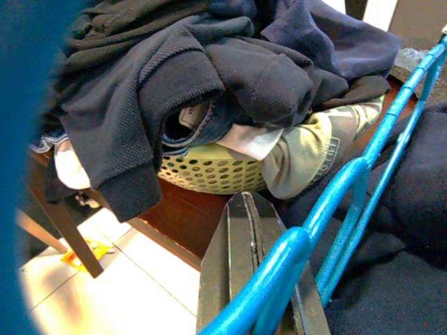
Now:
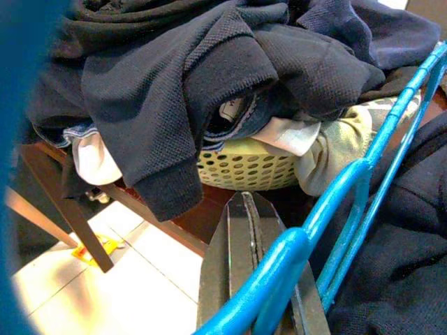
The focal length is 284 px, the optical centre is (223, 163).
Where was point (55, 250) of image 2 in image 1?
[44, 256]
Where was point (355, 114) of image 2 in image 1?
[315, 121]
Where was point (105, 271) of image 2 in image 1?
[94, 276]
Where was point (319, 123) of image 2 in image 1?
[282, 129]
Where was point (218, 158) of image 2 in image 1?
[189, 162]
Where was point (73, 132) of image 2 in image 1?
[50, 138]
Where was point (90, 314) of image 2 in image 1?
[79, 320]
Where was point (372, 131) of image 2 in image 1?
[332, 137]
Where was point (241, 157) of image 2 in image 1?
[211, 162]
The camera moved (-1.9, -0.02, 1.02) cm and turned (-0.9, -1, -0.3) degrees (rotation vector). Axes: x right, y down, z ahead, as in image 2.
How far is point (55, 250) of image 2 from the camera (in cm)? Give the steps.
Match in image 1: (44, 256)
Lens distortion: small
Corrected for the turn = (44, 256) rotated by (0.9, 1, 0.3) degrees = (51, 249)
Parallax in x = 51 − 55 = -4 px, too small to triangulate
Depth by eye ≈ 105.9 cm
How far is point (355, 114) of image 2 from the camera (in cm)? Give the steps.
Match in image 1: (315, 121)
Lens distortion: small
Corrected for the turn = (315, 121) rotated by (0.9, 1, 0.3) degrees = (321, 117)
Parallax in x = 321 − 355 = -34 px
Pixels from centre = 321 − 223 = 98 px
Depth = (focal length × move right − pixels from centre × move ahead) / parallax = (284 × (-1.9) − 98 × 1.02) / (-34) = (-539.6 − 99.96) / (-34) = -639.56 / (-34) = 18.8 cm
